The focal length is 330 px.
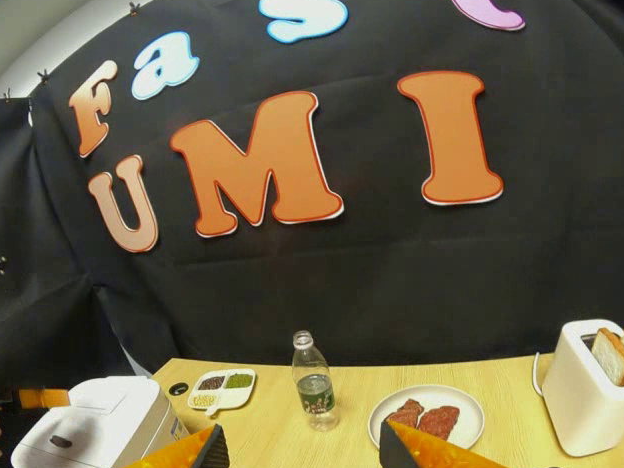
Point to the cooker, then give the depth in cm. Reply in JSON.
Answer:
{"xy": [93, 426], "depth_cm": 31.4}

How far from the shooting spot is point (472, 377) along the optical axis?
0.54 metres

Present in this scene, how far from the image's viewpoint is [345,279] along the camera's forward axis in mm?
691

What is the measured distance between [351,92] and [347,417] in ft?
2.36

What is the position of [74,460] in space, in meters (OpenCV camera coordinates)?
(-0.316, 0.318, 0.229)

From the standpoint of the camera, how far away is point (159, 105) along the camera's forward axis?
2.334 ft

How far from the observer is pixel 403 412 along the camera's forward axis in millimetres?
465

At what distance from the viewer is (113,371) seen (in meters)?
0.95

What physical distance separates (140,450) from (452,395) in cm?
53.1

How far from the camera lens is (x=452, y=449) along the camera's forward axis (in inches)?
3.66

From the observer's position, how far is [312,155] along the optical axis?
0.65 metres

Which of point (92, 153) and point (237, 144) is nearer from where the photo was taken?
point (237, 144)

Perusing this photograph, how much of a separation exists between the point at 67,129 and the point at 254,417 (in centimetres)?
115.7

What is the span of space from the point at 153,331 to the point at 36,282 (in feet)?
1.57

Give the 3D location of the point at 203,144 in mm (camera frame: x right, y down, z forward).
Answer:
(-247, -247, 702)

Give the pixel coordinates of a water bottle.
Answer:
(313,391)

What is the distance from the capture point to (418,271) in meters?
0.65

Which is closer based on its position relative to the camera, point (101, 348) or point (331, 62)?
point (331, 62)

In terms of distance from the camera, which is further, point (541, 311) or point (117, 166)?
point (117, 166)
